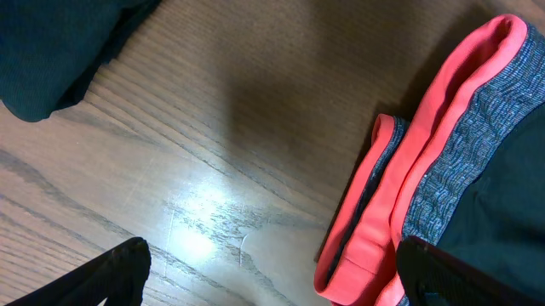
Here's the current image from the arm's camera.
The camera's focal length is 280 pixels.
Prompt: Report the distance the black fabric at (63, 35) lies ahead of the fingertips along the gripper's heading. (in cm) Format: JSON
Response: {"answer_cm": 8.4}

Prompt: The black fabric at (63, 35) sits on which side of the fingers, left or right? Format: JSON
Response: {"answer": "left"}

